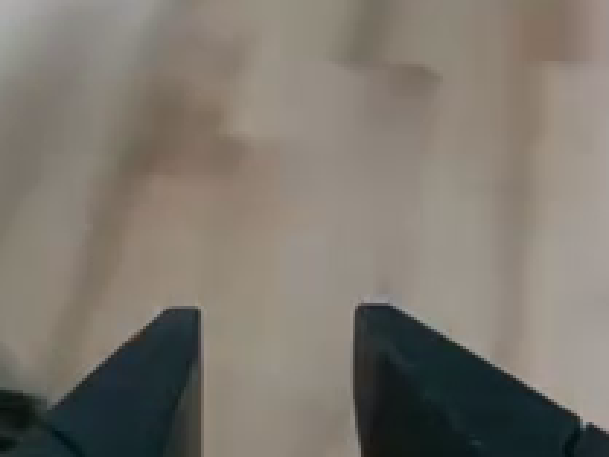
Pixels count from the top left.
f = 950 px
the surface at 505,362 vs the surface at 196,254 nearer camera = surface at 505,362
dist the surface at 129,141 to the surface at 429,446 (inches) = 14.2
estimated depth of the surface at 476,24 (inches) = 17.0
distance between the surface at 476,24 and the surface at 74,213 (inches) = 7.8
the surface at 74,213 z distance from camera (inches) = 16.0
